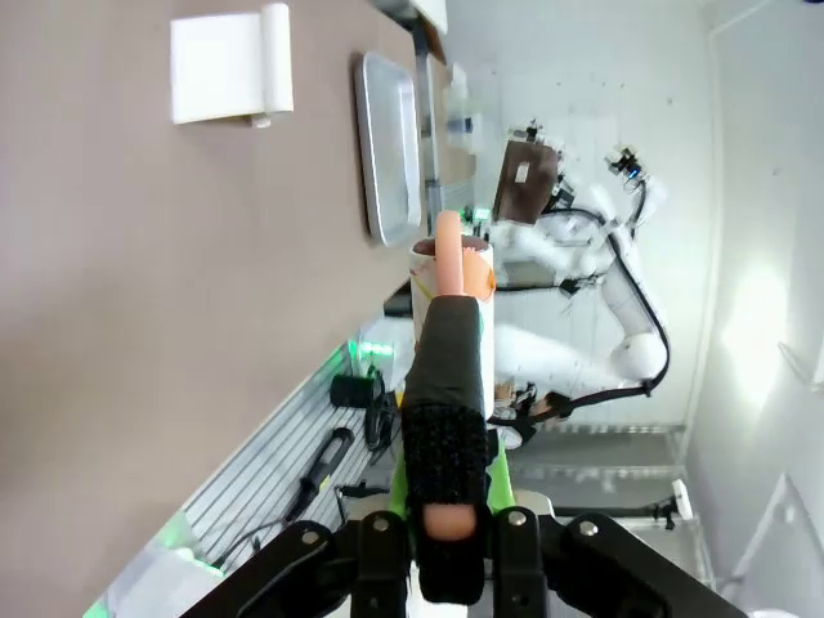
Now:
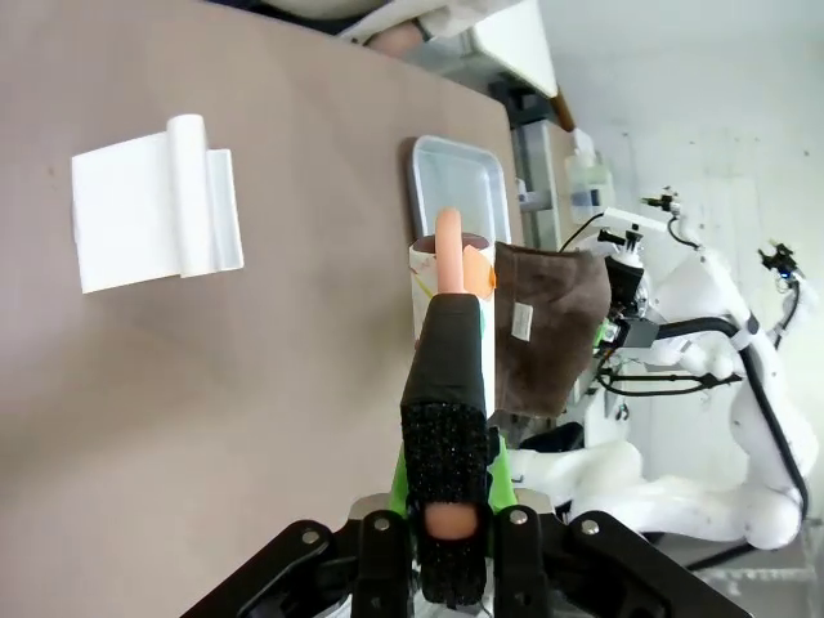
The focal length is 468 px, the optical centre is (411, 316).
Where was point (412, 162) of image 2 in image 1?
[362, 72]
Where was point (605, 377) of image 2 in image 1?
hidden
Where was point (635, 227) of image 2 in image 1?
[531, 129]
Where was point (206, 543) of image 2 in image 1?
[241, 352]
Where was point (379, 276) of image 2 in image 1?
[339, 154]
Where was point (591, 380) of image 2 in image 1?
hidden
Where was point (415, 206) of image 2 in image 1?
[362, 104]
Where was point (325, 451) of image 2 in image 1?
[310, 286]
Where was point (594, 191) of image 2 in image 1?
[468, 119]
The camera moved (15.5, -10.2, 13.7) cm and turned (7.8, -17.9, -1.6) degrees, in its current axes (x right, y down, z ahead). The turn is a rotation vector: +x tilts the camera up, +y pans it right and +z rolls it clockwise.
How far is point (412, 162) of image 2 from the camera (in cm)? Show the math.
Match in image 1: (362, 72)
Lens distortion: too large to triangulate
Depth by eye ~ 59.6 cm
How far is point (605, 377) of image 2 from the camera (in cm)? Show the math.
Match in image 1: hidden, so can't triangulate
Depth by eye ~ 228.8 cm
